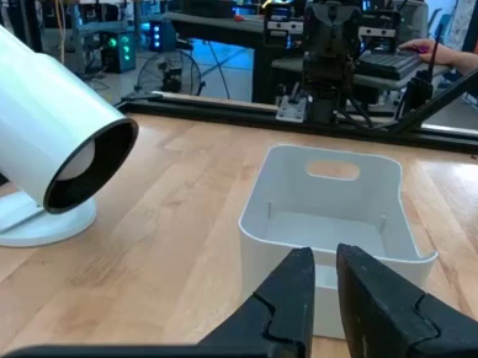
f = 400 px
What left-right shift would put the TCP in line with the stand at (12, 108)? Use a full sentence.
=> The side-to-side move that centers the gripper on the stand at (12, 108) is 8.9 inches left.
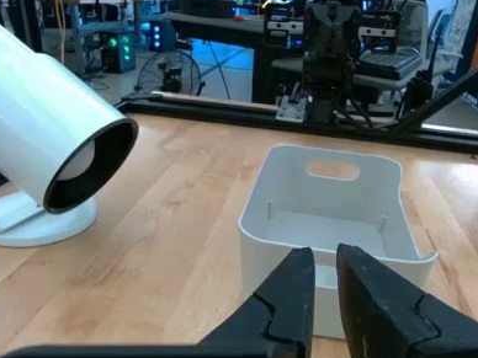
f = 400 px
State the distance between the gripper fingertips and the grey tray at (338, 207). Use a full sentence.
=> The grey tray at (338, 207) lies roughly 13.7 inches from the fingertips.
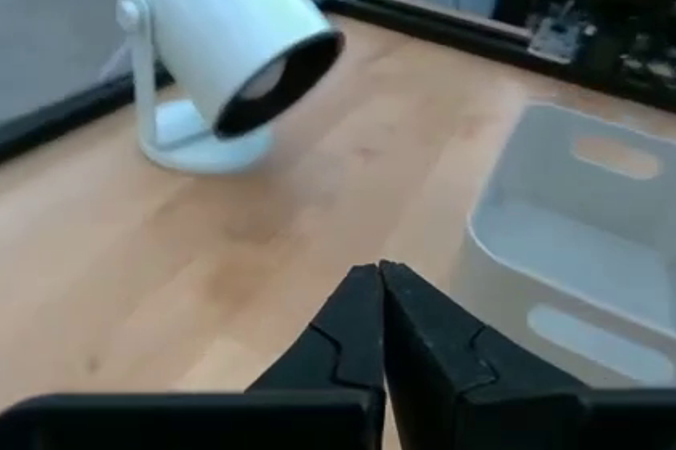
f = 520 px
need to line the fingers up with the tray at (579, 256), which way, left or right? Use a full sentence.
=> To center on the tray at (579, 256), the arm must translate right.
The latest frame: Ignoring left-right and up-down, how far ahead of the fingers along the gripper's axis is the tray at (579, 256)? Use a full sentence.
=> Looking down the gripper's axis, the fingertips are behind the tray at (579, 256) by 8.9 inches.
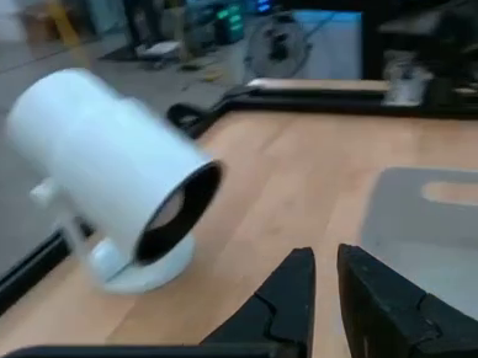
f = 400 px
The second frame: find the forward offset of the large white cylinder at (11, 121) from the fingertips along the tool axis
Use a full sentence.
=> Looking down the gripper's axis, the fingertips are behind the large white cylinder at (11, 121) by 8.4 inches.
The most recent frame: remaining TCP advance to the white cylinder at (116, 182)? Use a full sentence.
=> For the fingertips to be even with the white cylinder at (116, 182), the arm must advance 7.2 inches.
